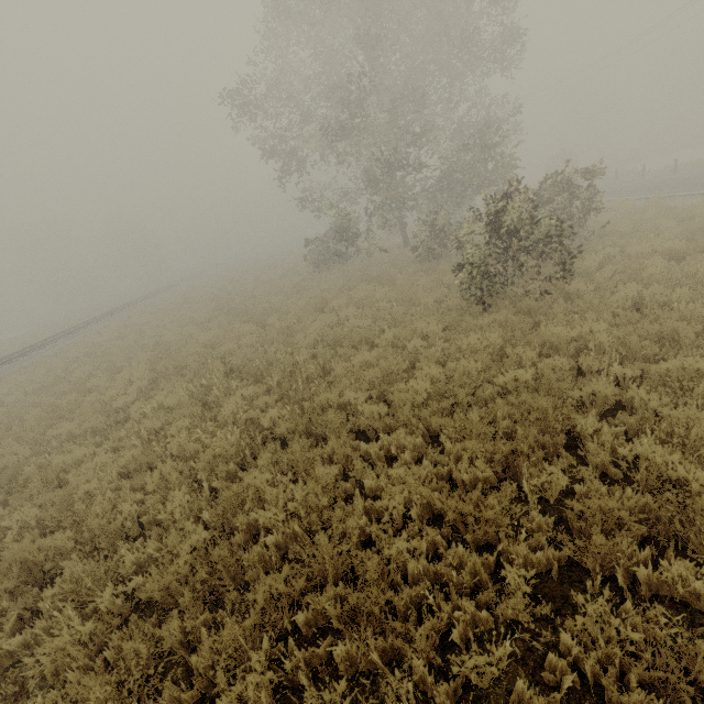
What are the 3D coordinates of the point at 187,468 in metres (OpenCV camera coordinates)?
(-2.87, 2.03, 6.14)

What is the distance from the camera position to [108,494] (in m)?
5.84

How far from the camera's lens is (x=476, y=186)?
18.9 meters

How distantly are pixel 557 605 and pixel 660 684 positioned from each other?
836 mm

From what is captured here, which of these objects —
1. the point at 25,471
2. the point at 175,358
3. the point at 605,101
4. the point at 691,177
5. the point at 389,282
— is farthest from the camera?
the point at 605,101

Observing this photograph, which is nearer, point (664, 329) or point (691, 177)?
point (664, 329)

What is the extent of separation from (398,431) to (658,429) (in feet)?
11.2

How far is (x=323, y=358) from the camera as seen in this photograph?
939 cm

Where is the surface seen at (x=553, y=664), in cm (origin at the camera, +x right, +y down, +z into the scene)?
(164, 254, 285)

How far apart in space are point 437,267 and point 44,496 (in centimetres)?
1448

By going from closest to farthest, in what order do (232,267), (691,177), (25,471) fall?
(25,471)
(691,177)
(232,267)

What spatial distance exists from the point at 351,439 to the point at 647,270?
882cm

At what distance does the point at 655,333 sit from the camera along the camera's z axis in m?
6.63

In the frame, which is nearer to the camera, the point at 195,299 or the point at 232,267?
the point at 195,299

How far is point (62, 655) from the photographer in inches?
144

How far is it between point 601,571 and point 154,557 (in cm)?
516

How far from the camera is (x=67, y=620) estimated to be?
152 inches

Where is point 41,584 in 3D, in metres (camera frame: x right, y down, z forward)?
(-4.53, 3.39, 5.13)

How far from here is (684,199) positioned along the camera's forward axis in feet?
56.0

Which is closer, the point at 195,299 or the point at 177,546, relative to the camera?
the point at 177,546

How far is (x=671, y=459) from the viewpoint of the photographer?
3865mm

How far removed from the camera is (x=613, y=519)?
349 centimetres
